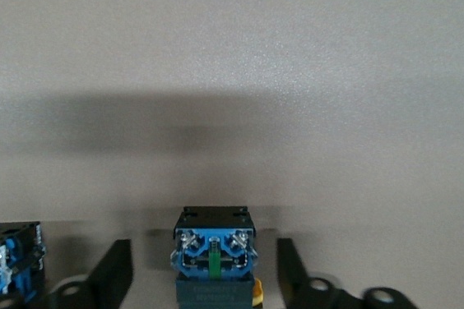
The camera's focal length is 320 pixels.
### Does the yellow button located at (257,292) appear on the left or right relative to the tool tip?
I'd say right.

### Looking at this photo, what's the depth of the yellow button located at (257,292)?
The yellow button located at (257,292) sits about 13.8 cm away.

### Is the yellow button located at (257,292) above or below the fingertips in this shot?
The yellow button located at (257,292) appears below the fingertips in the shot.

